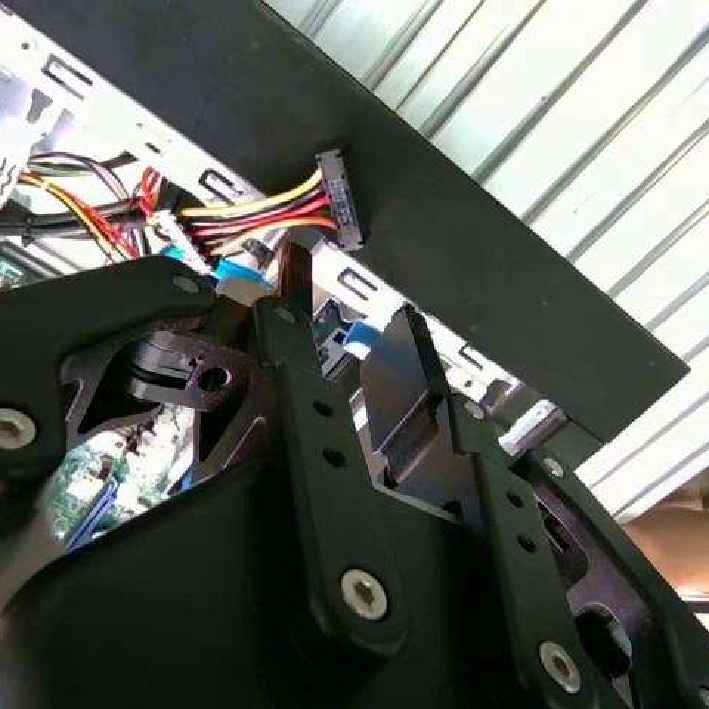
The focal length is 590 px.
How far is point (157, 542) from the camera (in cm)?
6.6
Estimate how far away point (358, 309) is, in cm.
17.5
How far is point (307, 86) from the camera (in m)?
0.139
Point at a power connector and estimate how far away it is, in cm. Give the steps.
Position in the image: (337, 192)
Opposite edges: (327, 150), (353, 250)
Apparent size = √((353 - 327)² + (250 - 150)²) = 103 px
Physical size ≈ 2.4 cm
Distance from the camera = focal length × physical size / apparent size = 590 × 2.4 / 103 = 13.7 cm
